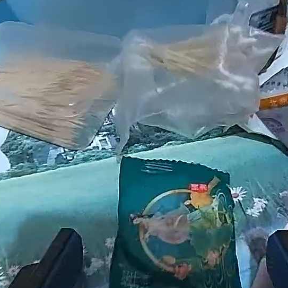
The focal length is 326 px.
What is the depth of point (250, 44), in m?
0.138
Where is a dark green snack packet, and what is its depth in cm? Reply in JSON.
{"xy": [178, 260], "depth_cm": 11.9}
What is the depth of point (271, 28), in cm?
17.9
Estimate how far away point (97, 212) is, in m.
0.138
